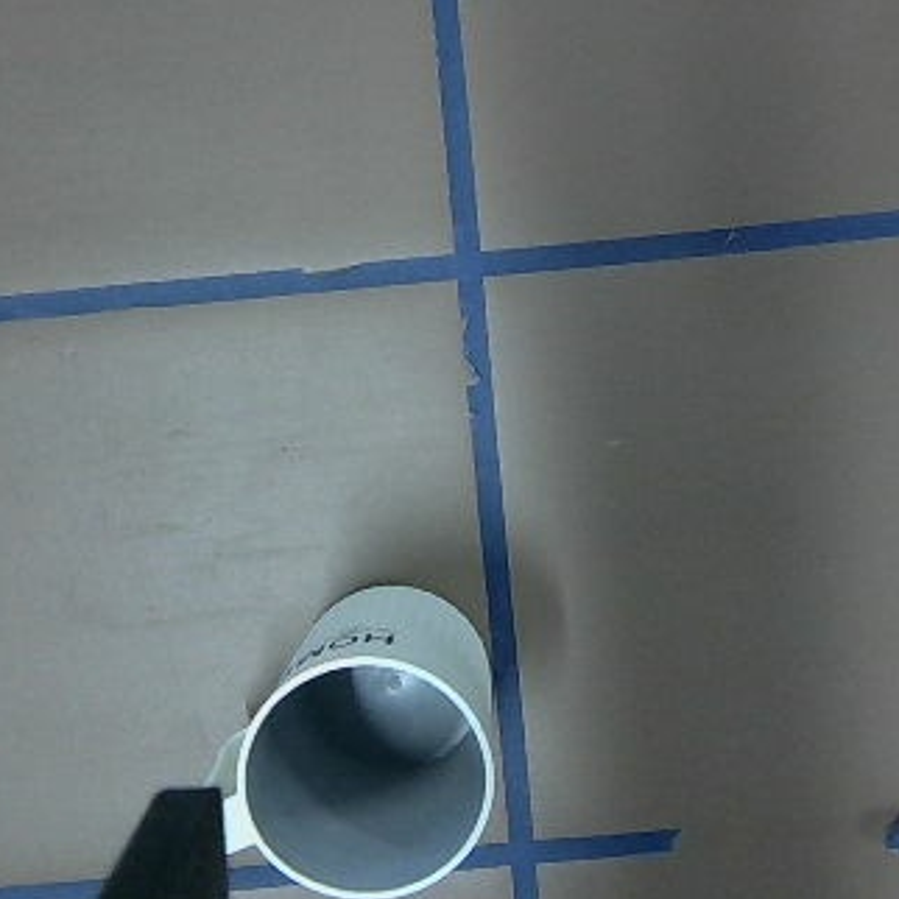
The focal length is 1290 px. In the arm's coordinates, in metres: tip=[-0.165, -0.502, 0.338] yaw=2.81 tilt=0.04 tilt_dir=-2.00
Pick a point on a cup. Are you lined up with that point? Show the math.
Cup: at (355, 777)
Where the gripper would land: (545, 443)
Error right in the image ≈ -0.076 m
Error up in the image ≈ -0.127 m
Image right, in the arm's axes = (cos(yaw), sin(yaw)) = (cos(2.81), sin(2.81)) = (-0.946, 0.326)
Image up, in the arm's axes = (-sin(yaw), cos(yaw)) = (-0.326, -0.946)
Move = error right × image right + error up × image up = -0.076 × (-0.946, 0.326) + (-0.127) × (-0.326, -0.946) = (0.113, 0.095) m
Target = tip + move = (-0.165, -0.502) + (0.113, 0.095) = (-0.052, -0.407) m
Distance to move = √(0.113² + 0.095²) = 0.148 m
Lined up (within 0.02 m)? 0.148 ≥ 0.02, so no
